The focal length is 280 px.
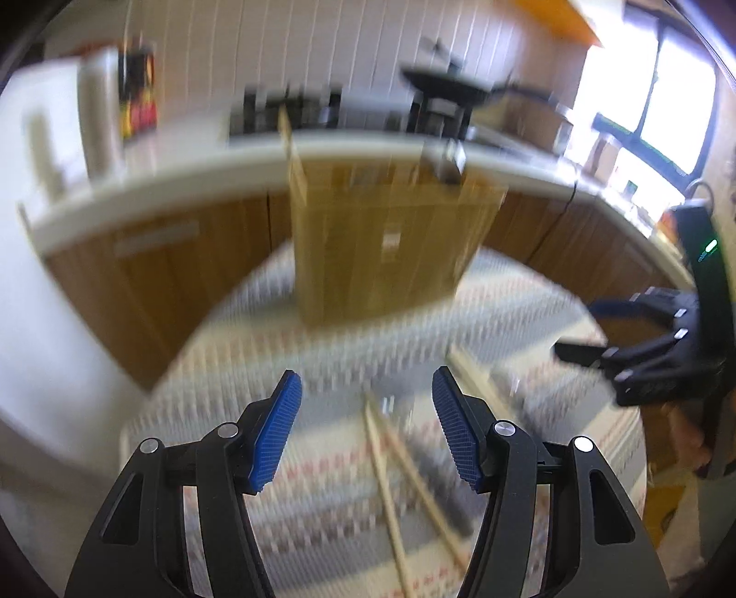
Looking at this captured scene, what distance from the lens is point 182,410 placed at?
0.641 feet

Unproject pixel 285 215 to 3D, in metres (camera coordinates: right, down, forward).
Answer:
(-0.119, -0.131, 0.387)

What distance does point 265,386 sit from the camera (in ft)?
0.744

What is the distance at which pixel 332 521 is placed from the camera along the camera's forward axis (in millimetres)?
163

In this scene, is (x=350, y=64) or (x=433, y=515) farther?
(x=350, y=64)

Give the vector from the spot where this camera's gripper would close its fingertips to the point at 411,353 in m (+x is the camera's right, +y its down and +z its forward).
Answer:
(0.042, 0.012, 0.140)

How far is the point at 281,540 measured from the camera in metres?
0.145

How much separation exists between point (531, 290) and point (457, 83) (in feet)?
1.713

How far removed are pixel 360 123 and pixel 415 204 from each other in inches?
17.06

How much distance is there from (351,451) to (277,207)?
1.056 ft

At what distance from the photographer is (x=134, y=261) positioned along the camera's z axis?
309 millimetres

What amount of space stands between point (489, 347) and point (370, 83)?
916mm

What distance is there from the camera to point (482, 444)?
0.072m

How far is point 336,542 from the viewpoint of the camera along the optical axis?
0.151 metres

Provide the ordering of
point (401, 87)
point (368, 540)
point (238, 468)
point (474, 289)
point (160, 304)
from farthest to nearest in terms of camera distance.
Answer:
point (401, 87), point (160, 304), point (474, 289), point (368, 540), point (238, 468)

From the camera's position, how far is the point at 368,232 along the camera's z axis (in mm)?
199

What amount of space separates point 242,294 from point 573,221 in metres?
1.015

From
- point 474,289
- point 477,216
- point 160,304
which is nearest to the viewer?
point 477,216

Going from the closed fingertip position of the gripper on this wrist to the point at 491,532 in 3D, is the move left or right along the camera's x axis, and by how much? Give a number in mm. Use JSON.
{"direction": "right", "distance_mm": 27}

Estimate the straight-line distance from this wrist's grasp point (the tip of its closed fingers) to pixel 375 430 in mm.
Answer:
109

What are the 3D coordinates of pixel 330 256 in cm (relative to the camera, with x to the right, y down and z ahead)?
(-2.7, -3.6, 20.7)

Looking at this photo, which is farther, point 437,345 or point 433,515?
point 437,345

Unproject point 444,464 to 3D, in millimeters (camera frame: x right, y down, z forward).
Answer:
(63, 131, 201)

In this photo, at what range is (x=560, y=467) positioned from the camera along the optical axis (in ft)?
0.197

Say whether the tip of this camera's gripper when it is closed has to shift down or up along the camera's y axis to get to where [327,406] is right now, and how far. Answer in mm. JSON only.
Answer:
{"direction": "down", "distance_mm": 50}

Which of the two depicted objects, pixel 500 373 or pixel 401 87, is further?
pixel 401 87

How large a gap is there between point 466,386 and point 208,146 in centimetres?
46.0
